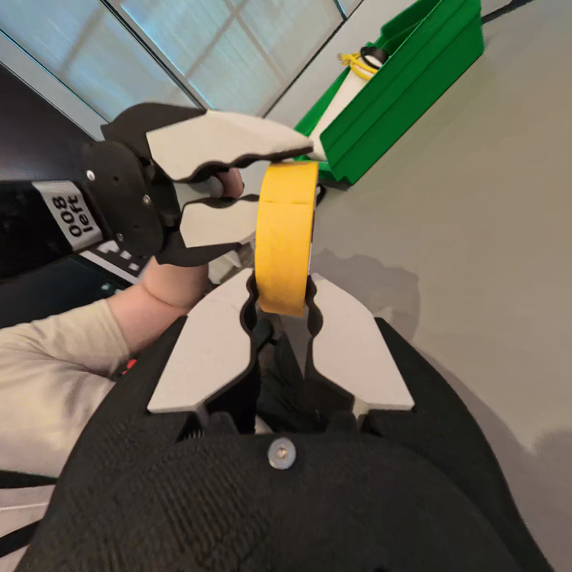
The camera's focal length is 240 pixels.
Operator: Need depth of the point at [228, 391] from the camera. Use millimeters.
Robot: 67 millimeters
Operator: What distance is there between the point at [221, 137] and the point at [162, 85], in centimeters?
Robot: 295.5 centimeters
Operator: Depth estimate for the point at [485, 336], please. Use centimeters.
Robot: 16.8 centimeters
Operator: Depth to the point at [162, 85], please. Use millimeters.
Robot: 2213 millimeters
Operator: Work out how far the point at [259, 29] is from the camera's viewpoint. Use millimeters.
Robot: 2200 millimeters
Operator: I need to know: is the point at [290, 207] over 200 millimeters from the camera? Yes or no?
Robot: No
